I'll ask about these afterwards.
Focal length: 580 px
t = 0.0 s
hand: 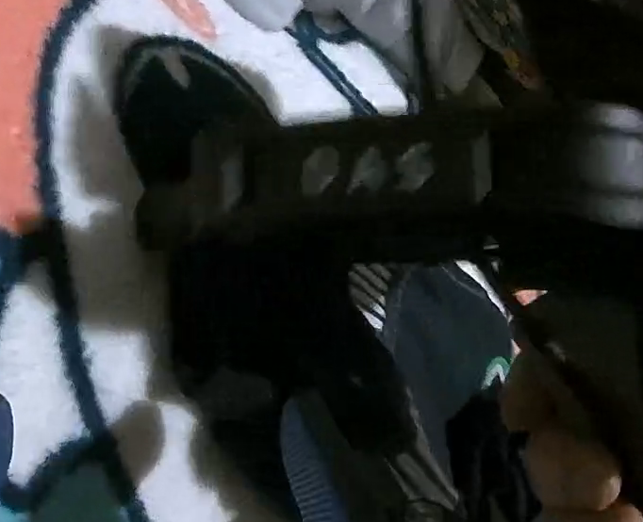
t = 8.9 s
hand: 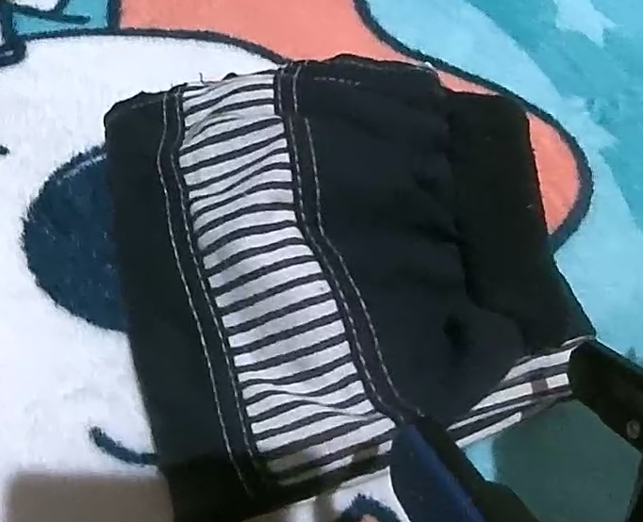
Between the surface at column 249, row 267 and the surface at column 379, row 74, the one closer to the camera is the surface at column 249, row 267.
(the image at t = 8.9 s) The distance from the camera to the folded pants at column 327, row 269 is 17 cm.
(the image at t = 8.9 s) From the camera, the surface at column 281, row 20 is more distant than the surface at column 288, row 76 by 8 cm.
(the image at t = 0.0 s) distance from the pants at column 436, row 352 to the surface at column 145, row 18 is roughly 19 cm
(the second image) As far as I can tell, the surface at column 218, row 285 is 17 cm from the camera.
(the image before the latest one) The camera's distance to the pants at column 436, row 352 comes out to 26 cm.
